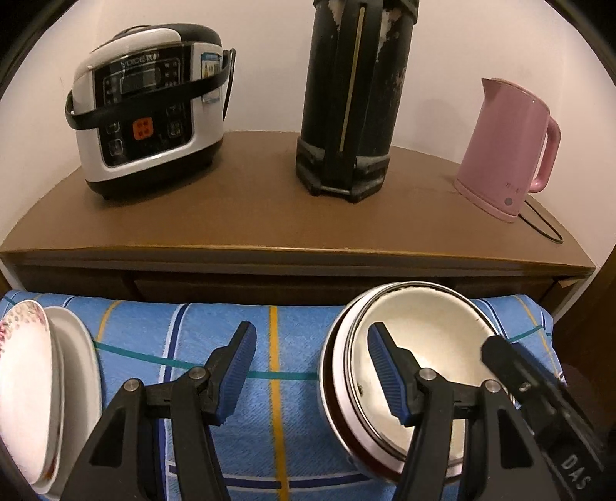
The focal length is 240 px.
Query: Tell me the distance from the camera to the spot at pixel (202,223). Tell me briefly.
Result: 190 mm or so.
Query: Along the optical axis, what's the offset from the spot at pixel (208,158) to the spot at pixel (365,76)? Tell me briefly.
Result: Just about -113 mm.
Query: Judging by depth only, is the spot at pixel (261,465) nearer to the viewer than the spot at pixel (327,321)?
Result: yes
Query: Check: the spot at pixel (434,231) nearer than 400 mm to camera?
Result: yes
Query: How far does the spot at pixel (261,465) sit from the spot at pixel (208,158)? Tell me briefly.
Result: Looks like 317 mm.
